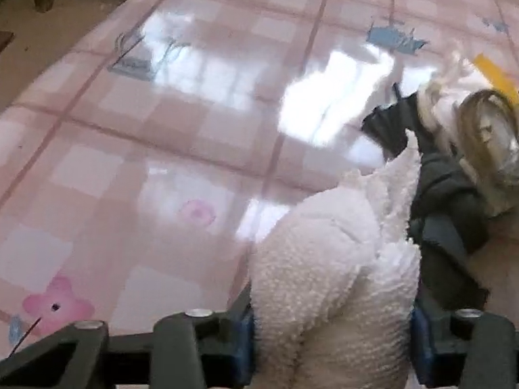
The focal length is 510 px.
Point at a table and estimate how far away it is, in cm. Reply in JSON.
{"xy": [99, 134], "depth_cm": 27.9}
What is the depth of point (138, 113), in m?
0.30
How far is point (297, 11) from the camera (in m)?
0.44
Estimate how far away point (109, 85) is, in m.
0.31
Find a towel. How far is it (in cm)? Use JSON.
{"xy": [336, 256], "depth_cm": 12.1}
